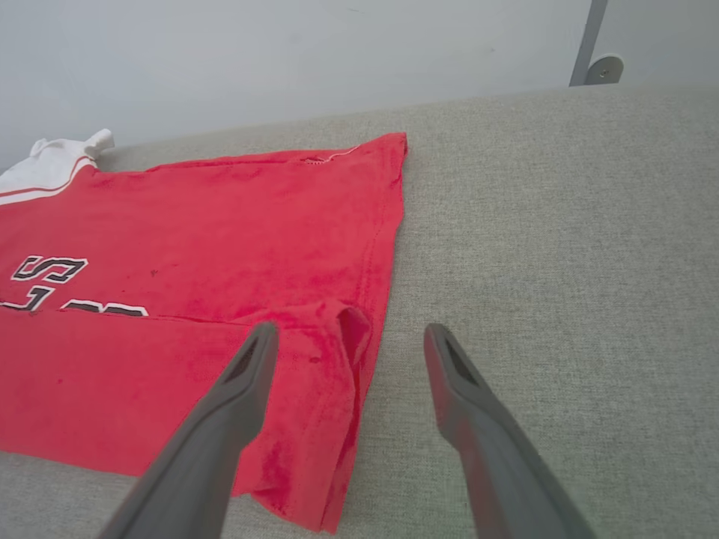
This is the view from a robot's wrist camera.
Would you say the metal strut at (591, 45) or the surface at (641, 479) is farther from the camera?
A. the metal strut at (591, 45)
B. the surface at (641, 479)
A
